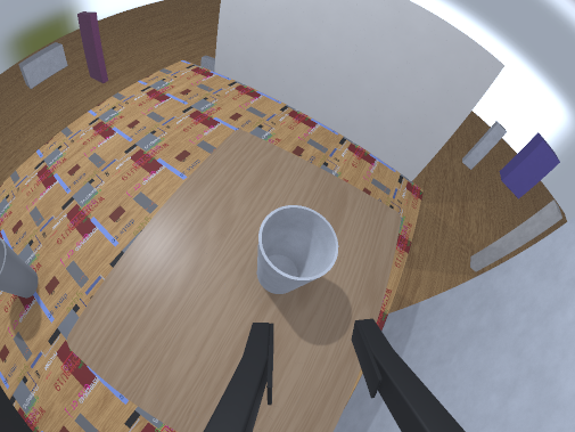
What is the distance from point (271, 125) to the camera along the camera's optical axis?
0.499 metres

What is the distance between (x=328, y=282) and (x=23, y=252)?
1.612ft

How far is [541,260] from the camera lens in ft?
1.207

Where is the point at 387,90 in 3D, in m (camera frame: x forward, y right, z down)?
(0.548, 0.254, -0.314)

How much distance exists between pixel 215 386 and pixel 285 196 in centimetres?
29.8

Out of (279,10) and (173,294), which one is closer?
(173,294)

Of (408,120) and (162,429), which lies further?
(408,120)

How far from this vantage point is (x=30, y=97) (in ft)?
4.183

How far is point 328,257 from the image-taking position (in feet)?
0.875

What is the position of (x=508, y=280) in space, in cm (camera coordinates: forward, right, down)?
(45.2, 56.1, 15.7)

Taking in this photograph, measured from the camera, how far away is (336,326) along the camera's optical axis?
318 mm

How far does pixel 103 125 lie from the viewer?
0.402 m

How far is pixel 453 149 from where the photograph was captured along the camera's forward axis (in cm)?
216.5

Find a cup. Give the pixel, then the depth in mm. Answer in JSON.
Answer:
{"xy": [294, 249], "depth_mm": 331}

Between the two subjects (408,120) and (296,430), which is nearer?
(296,430)

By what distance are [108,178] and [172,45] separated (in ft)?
8.424

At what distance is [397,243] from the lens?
0.419 meters

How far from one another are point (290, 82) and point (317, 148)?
0.315m
